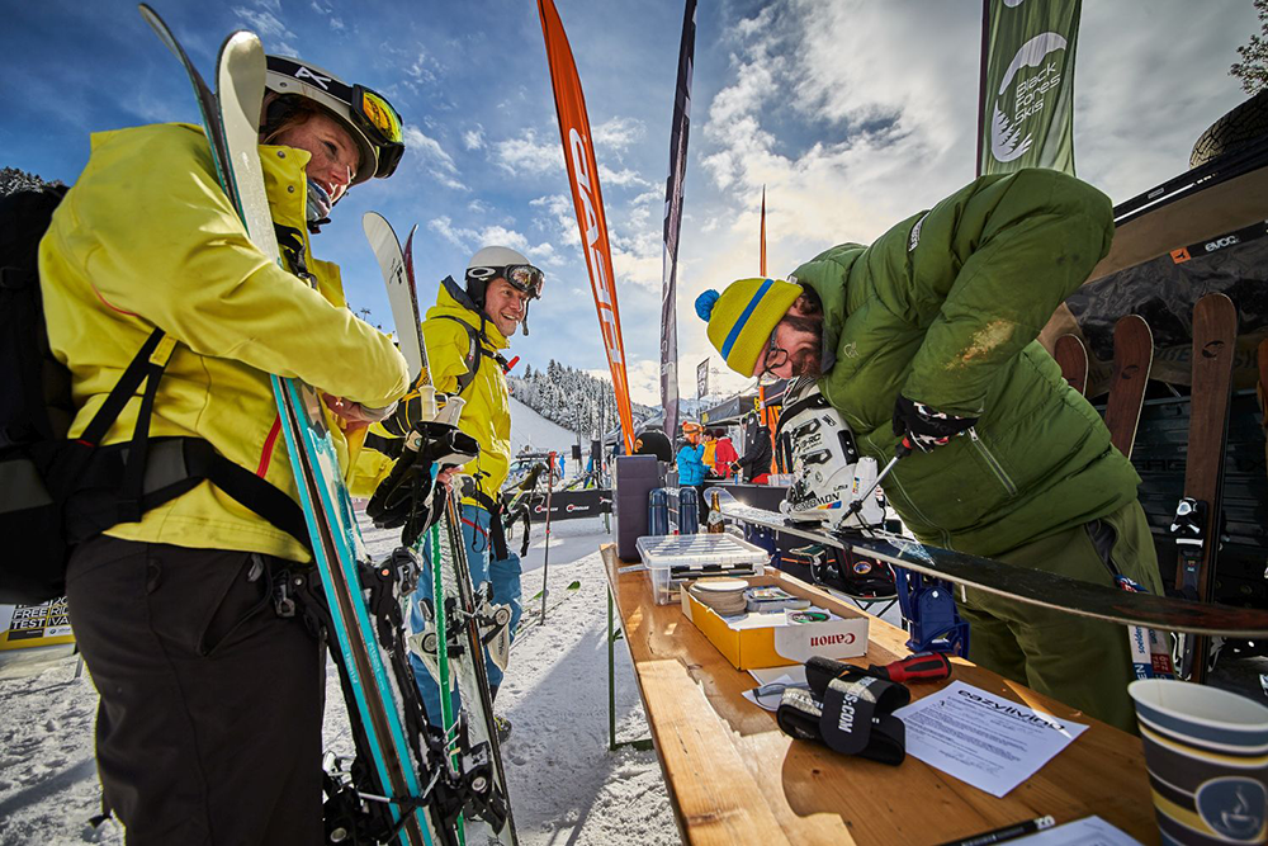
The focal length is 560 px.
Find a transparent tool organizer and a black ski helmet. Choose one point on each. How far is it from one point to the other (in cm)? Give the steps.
Transparent tool organizer: pixel (696, 559), depth ≈ 114.1 cm
Black ski helmet: pixel (346, 110), depth ≈ 91.9 cm
Difference across the image ≈ 99.4 cm
Depth difference = 114.1 - 91.9 = 22.2 cm
Total distance = √(difference across the image² + depth difference²) = √(99.4² + 22.2²) = 101.8 cm
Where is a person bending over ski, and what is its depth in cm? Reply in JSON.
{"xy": [974, 406], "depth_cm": 94.1}
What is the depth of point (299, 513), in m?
0.714
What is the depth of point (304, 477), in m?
0.701
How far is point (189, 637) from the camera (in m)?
0.630
